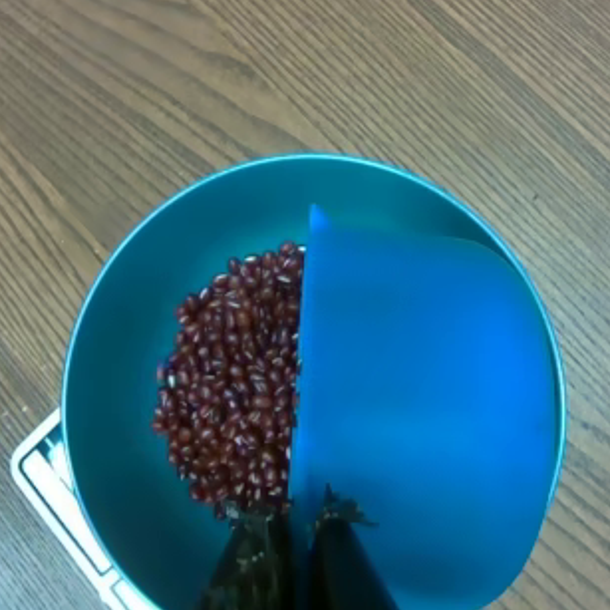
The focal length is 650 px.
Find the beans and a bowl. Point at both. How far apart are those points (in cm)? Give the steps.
Beans: pixel (237, 380), depth ≈ 26.5 cm
Bowl: pixel (86, 388), depth ≈ 23.0 cm
Gap in the image plane ≈ 5.0 cm
Depth gap = 26.5 − 23.0 = 3.5 cm
Straight-line distance = √(gap in the image plane² + depth gap²) = √(5.0² + 3.5²) = 6.1 cm
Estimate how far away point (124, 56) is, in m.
0.343
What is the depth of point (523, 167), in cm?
31.7
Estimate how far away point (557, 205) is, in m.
0.313
